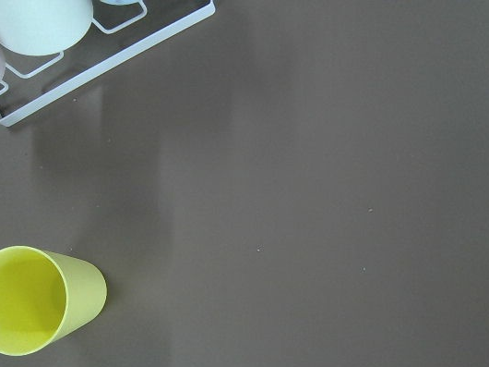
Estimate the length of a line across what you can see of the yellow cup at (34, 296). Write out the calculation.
Real size ≈ 7.5 cm
Endpoints: (8, 247), (58, 340)
Size in pixels = √((58 − 8)² + (340 − 247)²) = 106 px
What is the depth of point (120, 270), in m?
0.383
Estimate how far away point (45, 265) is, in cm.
36.6
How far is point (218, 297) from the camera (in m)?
0.372
